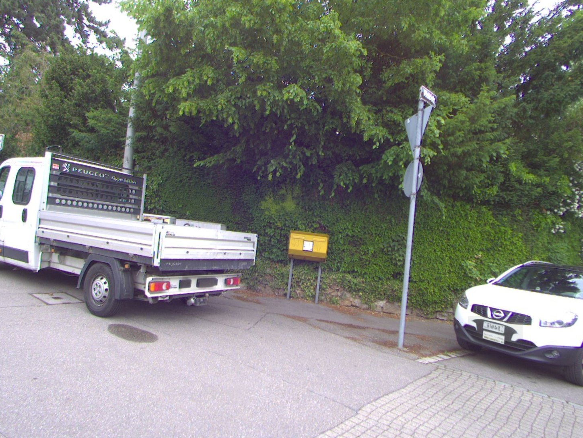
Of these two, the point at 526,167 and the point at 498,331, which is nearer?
the point at 498,331

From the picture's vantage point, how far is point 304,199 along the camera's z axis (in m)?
9.05

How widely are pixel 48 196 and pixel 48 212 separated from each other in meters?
0.51

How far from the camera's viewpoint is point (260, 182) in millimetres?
9112

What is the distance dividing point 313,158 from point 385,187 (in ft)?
6.31

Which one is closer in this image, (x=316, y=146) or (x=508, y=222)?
(x=316, y=146)

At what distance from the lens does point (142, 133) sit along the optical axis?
9409 mm

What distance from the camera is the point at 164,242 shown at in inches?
187

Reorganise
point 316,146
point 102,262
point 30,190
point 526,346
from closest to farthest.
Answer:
point 102,262 < point 526,346 < point 30,190 < point 316,146

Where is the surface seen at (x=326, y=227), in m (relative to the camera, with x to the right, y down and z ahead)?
(0.77, 0.18, 9.04)

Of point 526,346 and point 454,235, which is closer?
point 526,346

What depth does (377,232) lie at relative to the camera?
895 cm

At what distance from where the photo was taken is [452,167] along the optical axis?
8353 millimetres

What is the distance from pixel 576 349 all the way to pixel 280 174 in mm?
5998

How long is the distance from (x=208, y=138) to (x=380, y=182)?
157 inches

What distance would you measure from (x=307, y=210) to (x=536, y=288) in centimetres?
465

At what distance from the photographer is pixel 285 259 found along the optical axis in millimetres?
9103

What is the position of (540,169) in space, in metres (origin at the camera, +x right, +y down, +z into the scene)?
(5.80, -1.11, 9.64)

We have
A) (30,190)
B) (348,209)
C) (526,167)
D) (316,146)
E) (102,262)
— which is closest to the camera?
(102,262)

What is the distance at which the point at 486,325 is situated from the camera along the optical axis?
233 inches

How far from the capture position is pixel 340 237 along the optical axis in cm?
895

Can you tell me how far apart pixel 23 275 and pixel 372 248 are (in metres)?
7.18

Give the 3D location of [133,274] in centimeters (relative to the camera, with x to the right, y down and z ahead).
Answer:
(-221, 75, 543)
